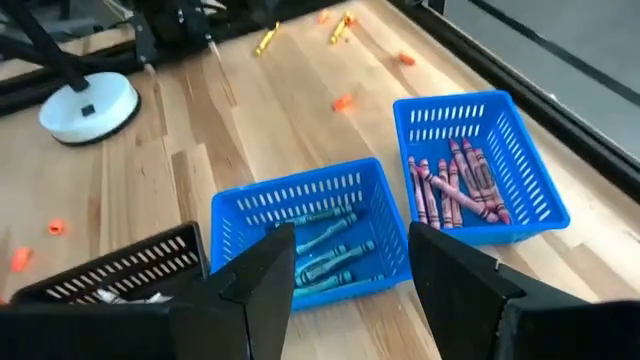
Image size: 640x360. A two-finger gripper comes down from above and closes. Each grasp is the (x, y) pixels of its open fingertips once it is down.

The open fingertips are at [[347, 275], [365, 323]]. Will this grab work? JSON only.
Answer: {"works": true}

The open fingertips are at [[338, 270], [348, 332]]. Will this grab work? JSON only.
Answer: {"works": true}

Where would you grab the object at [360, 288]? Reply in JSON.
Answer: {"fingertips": [[346, 282], [350, 316]]}

